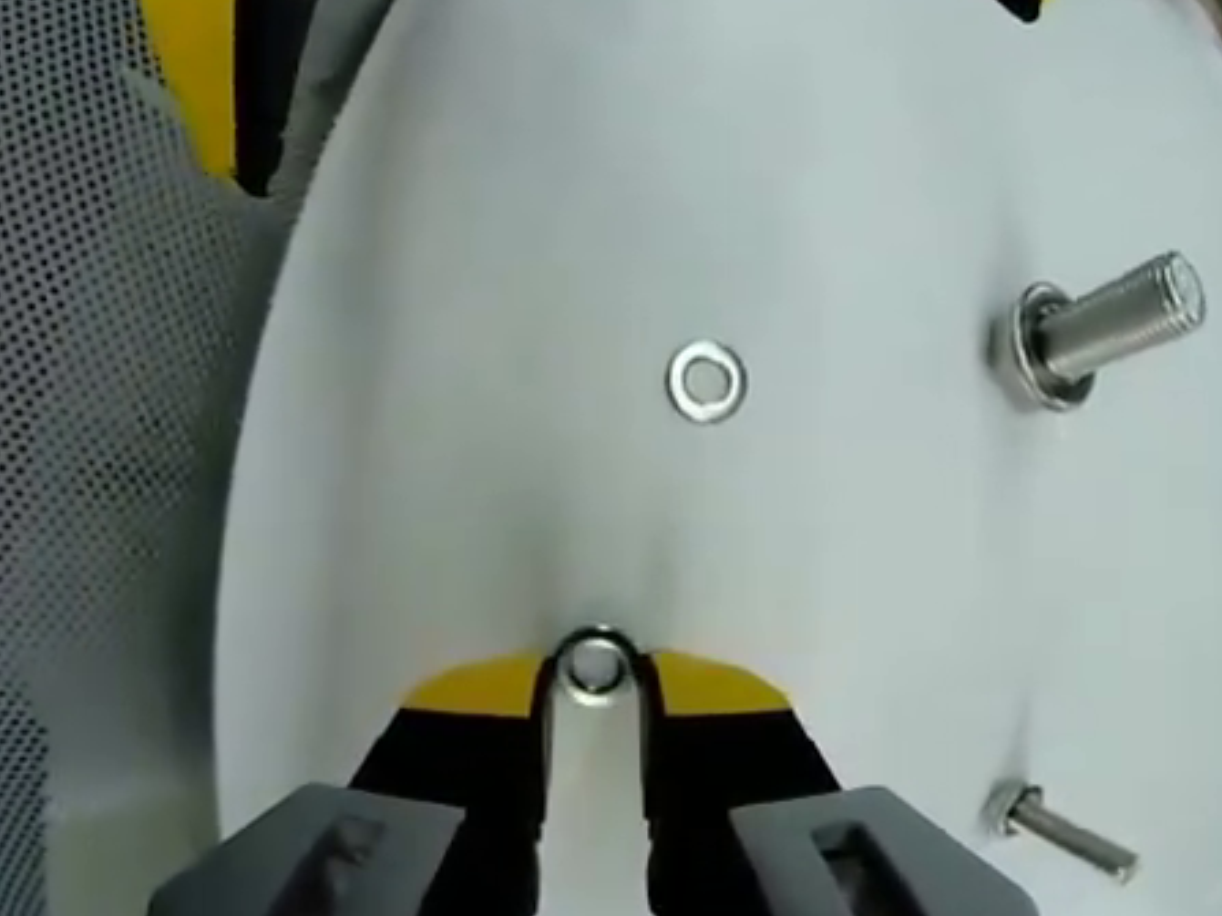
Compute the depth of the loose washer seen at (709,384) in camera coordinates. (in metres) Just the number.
0.135
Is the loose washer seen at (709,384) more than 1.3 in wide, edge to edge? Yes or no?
No.
